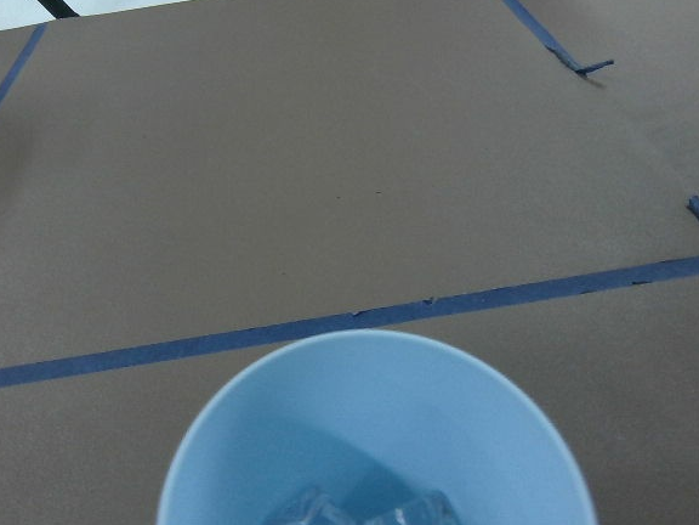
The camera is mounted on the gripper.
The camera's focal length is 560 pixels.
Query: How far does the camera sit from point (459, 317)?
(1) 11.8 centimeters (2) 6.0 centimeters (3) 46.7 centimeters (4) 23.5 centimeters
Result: 4
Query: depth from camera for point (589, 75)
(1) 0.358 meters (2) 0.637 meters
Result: 1
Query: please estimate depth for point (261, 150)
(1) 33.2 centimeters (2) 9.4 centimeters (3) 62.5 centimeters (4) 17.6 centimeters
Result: 1
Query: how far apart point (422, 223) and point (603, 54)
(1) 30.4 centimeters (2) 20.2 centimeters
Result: 2
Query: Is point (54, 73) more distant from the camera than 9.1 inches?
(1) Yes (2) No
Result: 1
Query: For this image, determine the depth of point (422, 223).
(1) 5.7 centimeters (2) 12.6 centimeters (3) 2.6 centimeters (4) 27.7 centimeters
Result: 4
